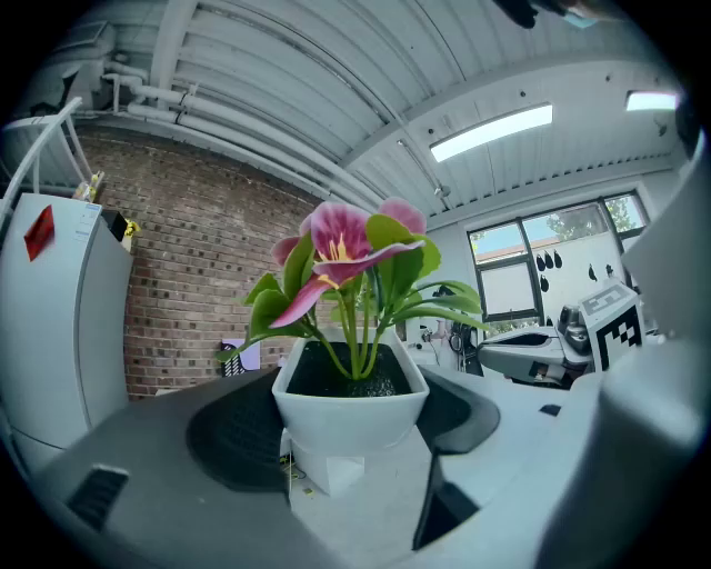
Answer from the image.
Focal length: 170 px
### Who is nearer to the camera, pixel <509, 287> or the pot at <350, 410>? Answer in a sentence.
The pot at <350, 410> is closest.

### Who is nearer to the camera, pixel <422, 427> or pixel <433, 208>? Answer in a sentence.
Pixel <422, 427> is closest.

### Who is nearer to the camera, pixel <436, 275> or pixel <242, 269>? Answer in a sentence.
Pixel <242, 269> is closest.

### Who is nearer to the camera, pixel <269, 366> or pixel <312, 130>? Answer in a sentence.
Pixel <269, 366> is closest.

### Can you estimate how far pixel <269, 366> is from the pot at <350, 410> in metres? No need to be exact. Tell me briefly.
Looks like 1.35m.

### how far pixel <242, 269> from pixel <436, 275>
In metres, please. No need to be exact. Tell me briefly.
2.81m or so.

